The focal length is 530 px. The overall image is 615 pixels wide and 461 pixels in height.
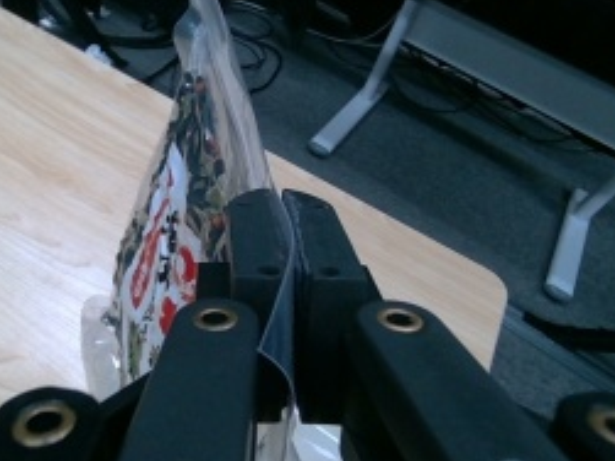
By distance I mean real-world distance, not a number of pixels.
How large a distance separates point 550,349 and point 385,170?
62.7cm

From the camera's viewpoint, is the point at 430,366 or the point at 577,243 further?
the point at 577,243

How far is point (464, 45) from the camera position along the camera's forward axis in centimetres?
159.4

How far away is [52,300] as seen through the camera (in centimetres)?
40.6

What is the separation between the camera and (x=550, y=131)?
2017 mm

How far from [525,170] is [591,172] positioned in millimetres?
257

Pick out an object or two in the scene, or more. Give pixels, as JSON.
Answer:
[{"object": "bag", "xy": [184, 209]}]

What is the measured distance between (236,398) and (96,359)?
349 millimetres

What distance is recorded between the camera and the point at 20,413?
0.06m

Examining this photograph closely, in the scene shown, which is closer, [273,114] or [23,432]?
[23,432]

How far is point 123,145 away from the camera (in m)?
0.53

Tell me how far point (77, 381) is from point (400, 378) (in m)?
0.37

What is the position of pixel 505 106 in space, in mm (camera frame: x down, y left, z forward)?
(-449, -705, 2030)

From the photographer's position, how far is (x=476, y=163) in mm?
1776

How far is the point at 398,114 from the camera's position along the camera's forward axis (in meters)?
1.82

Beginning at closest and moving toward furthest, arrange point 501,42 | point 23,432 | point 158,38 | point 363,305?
point 23,432 < point 363,305 < point 501,42 < point 158,38

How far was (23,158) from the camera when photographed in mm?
483

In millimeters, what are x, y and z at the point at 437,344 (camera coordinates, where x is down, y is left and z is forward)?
(14, -16, 71)
